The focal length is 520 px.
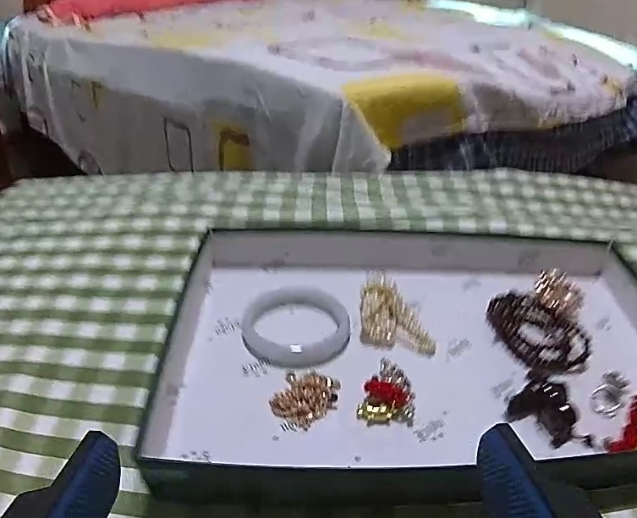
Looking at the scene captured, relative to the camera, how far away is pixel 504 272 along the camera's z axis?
1.314ft

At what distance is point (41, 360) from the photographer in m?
0.306

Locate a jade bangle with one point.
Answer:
(295,323)

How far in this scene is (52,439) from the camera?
0.253 metres

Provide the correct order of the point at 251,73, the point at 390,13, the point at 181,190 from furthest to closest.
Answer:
the point at 390,13 → the point at 251,73 → the point at 181,190

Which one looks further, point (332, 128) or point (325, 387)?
point (332, 128)

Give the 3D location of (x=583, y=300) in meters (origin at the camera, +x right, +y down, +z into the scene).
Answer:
(0.209, 0.030, 0.371)

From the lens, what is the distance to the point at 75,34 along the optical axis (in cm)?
139.5

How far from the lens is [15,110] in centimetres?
201.6

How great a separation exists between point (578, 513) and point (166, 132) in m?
0.972

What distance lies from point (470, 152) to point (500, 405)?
1.846 feet

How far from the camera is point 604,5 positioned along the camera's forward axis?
55.31 inches

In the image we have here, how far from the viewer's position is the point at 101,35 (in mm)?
1252

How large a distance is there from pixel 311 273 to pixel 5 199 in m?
0.433

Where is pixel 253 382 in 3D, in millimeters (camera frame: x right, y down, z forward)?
(-38, 72, 297)

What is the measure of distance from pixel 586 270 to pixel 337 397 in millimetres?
255

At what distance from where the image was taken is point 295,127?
2.237 feet

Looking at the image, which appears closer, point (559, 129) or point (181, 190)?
point (181, 190)
